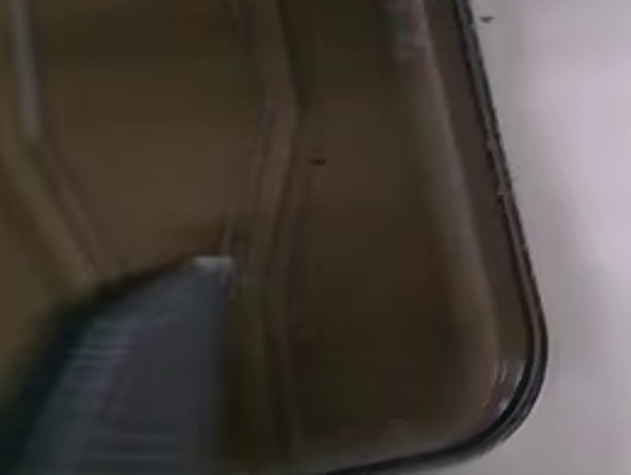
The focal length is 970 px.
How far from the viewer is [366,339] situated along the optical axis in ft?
0.39

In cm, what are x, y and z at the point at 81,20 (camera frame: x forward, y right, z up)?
(12.9, -3.0, 2.9)

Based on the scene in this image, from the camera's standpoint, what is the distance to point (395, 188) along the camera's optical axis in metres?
0.13

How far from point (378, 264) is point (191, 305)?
38 mm

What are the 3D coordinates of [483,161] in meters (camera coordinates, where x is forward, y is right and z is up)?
(0.127, 0.023, 0.010)

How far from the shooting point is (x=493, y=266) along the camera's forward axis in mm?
124

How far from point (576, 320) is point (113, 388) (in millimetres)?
71

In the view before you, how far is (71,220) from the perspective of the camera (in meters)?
0.12

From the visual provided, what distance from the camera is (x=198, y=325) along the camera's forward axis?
0.09 metres

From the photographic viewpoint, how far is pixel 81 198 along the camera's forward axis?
12.2 cm

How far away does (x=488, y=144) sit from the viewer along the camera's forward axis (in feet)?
0.42

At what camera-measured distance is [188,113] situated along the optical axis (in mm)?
126

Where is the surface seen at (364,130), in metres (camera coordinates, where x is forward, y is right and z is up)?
(0.128, 0.007, 0.014)

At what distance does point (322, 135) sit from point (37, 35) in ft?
0.13

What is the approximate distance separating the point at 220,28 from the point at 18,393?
0.07 meters

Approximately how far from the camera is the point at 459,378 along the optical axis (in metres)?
0.12

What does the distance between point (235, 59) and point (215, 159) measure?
14 mm

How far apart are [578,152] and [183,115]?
5.4 cm
